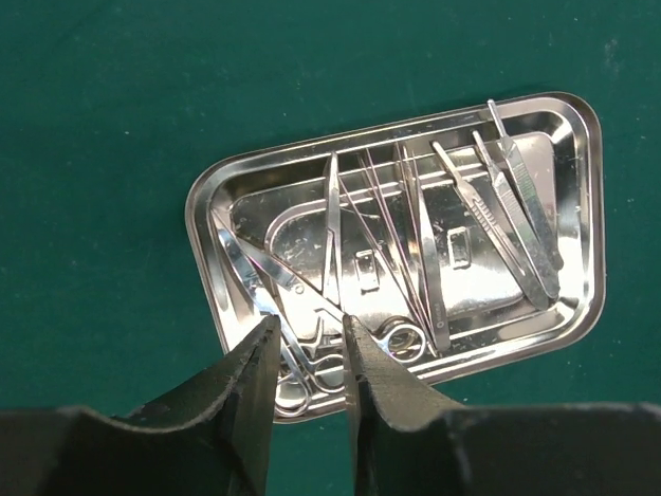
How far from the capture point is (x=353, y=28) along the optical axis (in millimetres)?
225

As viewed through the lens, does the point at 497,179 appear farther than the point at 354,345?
Yes

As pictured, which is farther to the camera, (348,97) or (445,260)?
(445,260)

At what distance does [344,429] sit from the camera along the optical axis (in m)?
0.27

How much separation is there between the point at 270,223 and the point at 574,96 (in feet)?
0.65

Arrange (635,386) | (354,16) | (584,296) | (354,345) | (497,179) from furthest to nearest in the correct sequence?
(635,386), (584,296), (497,179), (354,16), (354,345)

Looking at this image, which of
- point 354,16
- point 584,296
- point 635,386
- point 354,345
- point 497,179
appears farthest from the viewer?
point 635,386

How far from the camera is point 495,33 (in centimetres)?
23.7

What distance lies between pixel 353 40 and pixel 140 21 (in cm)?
11.1

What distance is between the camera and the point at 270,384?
4.77 inches

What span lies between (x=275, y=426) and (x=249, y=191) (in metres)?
0.15

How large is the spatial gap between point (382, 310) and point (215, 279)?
10.4 cm

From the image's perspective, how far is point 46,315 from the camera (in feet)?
0.76

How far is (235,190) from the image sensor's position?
0.23 meters

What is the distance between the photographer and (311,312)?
25.3 centimetres

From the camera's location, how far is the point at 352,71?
23.0 centimetres

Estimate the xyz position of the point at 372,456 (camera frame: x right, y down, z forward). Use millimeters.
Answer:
(6, 32, 62)

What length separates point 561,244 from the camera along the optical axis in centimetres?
26.8

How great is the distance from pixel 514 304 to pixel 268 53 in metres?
0.22

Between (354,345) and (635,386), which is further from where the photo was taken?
(635,386)

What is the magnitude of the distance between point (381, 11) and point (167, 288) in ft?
0.64

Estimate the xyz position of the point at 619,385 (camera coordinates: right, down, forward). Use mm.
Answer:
(217, 103, 302)

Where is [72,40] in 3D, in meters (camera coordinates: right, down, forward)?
(-0.129, -0.104, 0.206)
